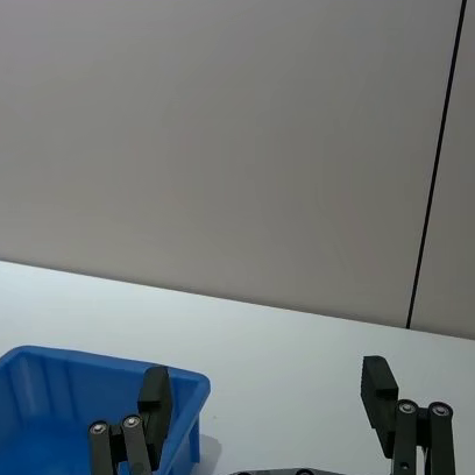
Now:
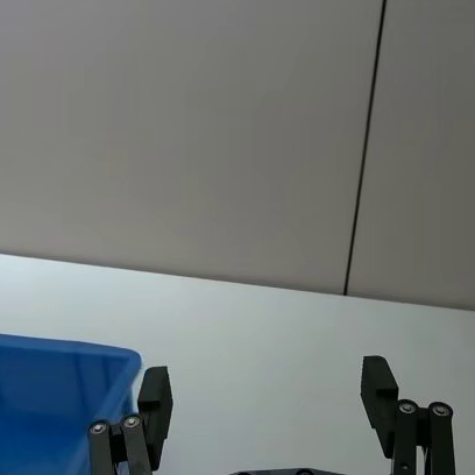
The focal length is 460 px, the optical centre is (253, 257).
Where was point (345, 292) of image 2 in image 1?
[408, 326]
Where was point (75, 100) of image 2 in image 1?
[150, 133]
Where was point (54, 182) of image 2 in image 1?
[126, 208]
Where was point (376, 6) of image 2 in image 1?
[447, 44]
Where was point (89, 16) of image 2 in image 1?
[168, 56]
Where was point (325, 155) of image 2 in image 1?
[390, 188]
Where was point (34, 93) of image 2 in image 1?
[114, 126]
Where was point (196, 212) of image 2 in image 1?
[259, 240]
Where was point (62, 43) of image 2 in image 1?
[142, 81]
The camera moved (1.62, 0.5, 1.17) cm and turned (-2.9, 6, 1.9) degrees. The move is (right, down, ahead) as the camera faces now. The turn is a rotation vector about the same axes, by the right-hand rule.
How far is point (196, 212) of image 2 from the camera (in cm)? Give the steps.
Same point in image 1: (259, 240)
Lens distortion: small
Without the rotation = (259, 240) rotated by (2.9, -6, -1.9) degrees = (210, 217)
Shift in x = 210 - 196 = 14 px
Pixels from centre = 210 - 253 = -43 px
Depth = (focal length * move right - pixels from centre * move ahead) / shift = (460 * 1.62 - (-43) * 1.17) / 14 = (745.2 - (-50.31)) / 14 = 795.51 / 14 = 56.8 cm
